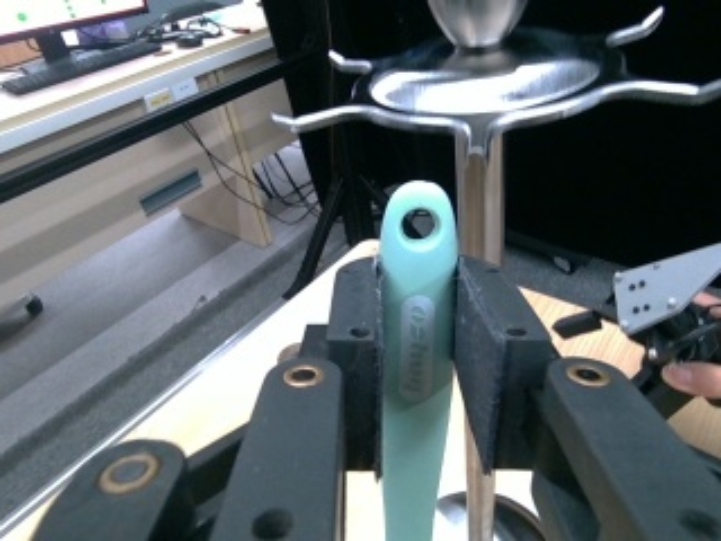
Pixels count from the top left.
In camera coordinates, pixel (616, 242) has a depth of 146cm.
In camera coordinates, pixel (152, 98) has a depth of 137cm.
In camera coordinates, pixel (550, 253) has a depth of 164cm.
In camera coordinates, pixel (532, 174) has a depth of 152cm.
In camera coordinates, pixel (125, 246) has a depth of 202cm.
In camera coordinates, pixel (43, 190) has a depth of 126cm.
